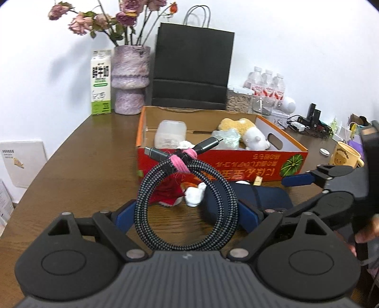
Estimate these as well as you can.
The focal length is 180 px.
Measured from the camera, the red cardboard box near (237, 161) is 277 millimeters away.
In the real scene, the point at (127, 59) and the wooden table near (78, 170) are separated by 384 millimeters, point to point.
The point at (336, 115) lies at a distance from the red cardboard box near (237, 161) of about 1082 millimeters.
